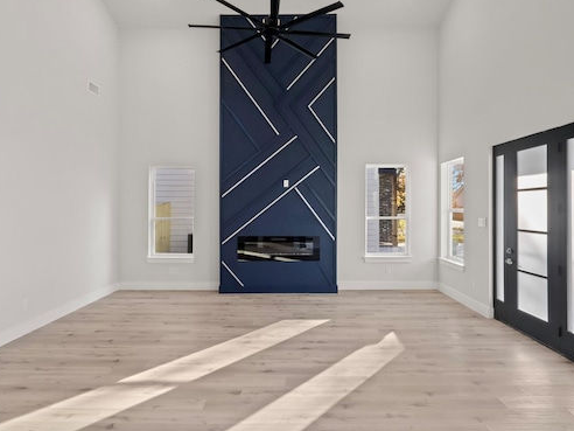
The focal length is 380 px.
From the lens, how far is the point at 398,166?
651cm

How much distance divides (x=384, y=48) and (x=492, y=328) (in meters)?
4.63

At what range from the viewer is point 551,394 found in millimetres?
2866

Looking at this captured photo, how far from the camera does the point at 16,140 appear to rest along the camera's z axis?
4008 mm

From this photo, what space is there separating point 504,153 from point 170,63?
205 inches

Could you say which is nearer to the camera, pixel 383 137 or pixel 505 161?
pixel 505 161

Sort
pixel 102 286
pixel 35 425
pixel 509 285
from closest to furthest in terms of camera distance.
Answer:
pixel 35 425 → pixel 509 285 → pixel 102 286

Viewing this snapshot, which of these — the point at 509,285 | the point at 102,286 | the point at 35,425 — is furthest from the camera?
the point at 102,286

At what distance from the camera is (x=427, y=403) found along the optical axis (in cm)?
271

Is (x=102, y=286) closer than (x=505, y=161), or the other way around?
(x=505, y=161)

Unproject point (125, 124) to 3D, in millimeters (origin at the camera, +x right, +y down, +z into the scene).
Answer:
(-2744, -1547, 6393)

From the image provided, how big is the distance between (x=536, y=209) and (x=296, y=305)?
3.17m

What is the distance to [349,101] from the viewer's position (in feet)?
21.1

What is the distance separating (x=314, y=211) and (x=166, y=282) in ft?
9.03

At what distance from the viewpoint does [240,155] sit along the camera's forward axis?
6.28 m

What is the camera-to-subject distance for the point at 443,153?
6.22m

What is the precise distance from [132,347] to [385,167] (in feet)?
15.6

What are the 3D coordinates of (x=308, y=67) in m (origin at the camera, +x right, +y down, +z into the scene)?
(0.36, -2.47, 6.29)

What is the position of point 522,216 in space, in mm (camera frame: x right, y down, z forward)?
(2604, 9, 4278)

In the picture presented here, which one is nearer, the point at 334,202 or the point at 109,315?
the point at 109,315

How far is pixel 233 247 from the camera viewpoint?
6301 millimetres

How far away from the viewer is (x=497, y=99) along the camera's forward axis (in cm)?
460

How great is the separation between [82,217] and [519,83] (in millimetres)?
5686
